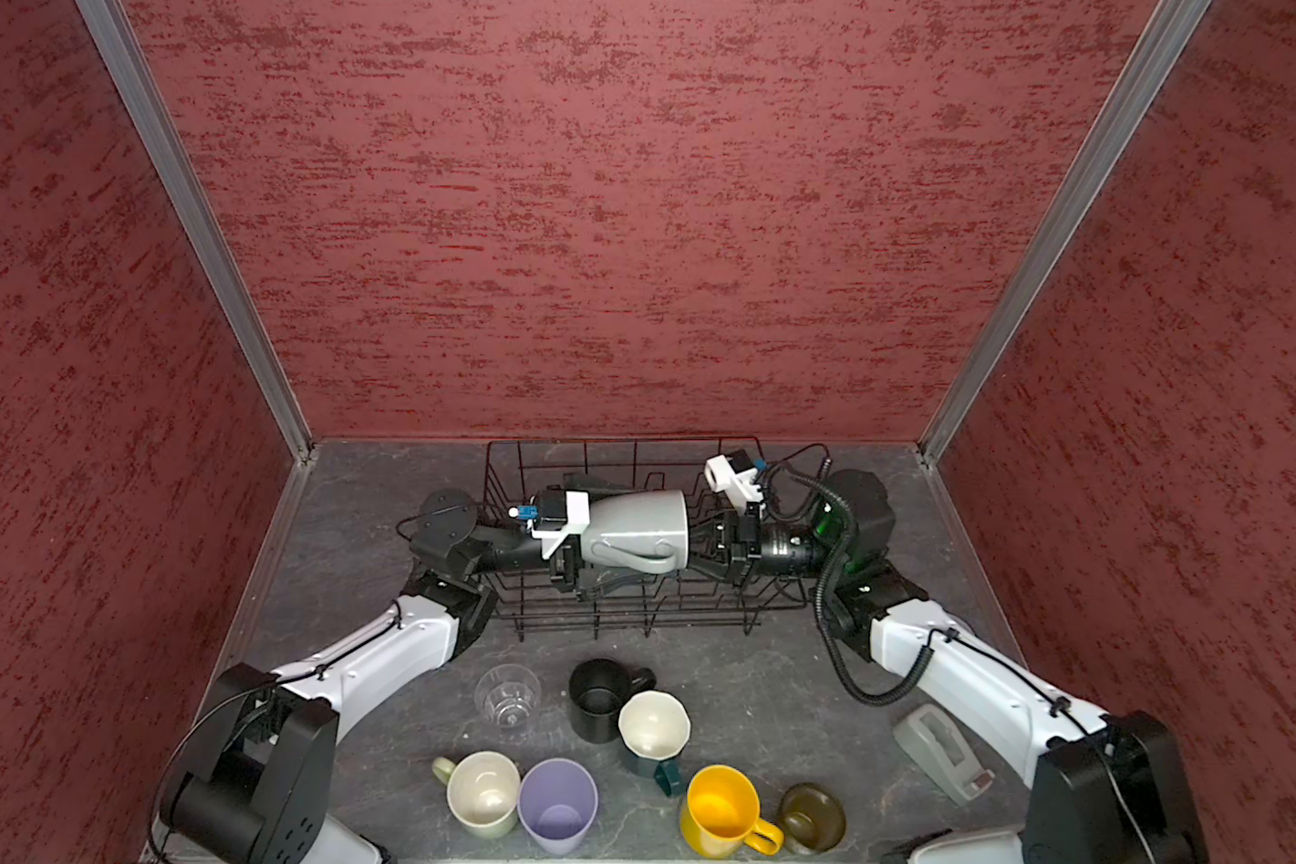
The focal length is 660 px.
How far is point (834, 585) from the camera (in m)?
0.64
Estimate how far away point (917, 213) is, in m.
0.94
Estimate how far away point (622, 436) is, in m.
1.26
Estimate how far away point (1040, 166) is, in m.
0.89
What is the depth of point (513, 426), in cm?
124.3
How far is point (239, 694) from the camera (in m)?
0.44
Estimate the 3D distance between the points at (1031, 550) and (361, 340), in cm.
111.4
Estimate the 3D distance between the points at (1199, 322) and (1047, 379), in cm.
24.1
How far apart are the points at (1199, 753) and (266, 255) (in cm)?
134.8
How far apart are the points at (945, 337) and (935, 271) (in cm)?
13.8
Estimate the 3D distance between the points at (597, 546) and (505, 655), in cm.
39.0
